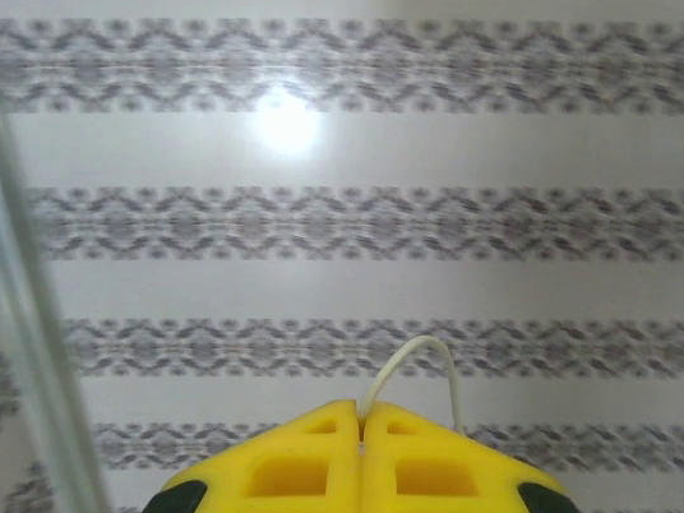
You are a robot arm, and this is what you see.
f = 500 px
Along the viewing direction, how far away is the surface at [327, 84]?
40.2 centimeters.

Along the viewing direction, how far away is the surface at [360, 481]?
6.5 centimeters.

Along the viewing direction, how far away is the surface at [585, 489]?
58.2 centimeters.

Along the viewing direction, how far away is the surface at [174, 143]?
42.5 centimeters.

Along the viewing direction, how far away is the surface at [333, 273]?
47.4 centimeters.

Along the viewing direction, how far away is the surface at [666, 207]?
43.5 centimeters.

